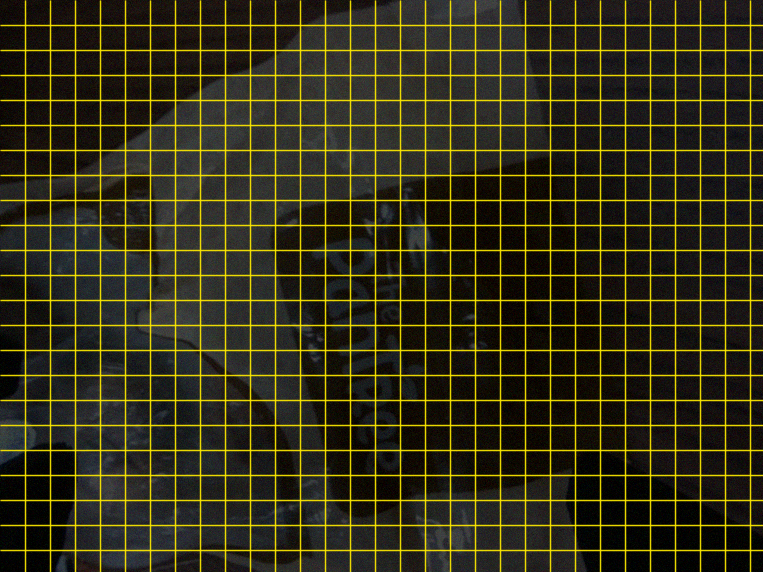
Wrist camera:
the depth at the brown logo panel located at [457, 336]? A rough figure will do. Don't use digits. One hundred twenty-two millimetres
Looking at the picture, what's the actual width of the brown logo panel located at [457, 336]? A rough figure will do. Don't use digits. Seventy millimetres
